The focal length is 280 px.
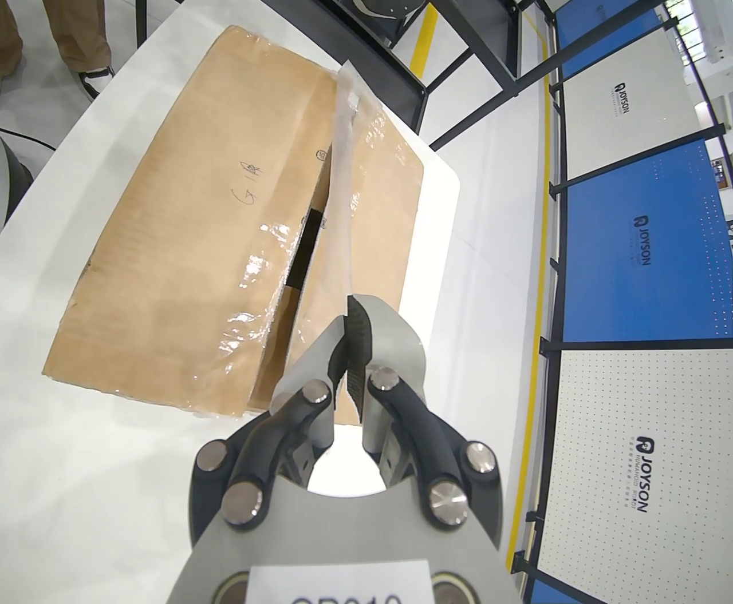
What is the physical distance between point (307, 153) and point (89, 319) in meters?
0.195

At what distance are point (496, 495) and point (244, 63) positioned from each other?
1.061 feet

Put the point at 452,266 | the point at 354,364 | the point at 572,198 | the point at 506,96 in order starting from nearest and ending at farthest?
the point at 354,364 → the point at 506,96 → the point at 452,266 → the point at 572,198

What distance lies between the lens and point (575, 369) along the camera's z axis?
73.00 inches

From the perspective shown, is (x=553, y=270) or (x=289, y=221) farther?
(x=553, y=270)

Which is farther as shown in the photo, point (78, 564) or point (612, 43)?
point (612, 43)

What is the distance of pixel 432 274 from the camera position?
22.46 inches

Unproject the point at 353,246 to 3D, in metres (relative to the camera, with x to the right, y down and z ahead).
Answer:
(-0.001, -0.051, 0.261)

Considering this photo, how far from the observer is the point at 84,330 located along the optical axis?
158 mm

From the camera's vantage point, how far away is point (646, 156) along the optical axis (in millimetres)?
1758

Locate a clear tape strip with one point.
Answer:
(340, 229)

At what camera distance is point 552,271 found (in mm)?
2195

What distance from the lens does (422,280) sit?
1.811ft

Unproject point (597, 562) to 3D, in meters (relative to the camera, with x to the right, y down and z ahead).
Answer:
(1.340, 1.418, 1.355)

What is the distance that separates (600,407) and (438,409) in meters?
1.151

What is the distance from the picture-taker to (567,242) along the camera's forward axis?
7.076 feet

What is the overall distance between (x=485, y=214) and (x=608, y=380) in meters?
1.312

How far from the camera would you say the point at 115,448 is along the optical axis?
0.935ft
